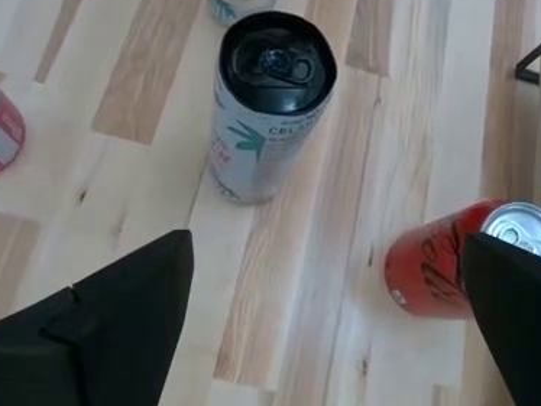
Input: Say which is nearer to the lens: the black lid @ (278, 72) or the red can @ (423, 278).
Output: the black lid
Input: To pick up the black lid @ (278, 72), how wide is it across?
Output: 5.2 cm
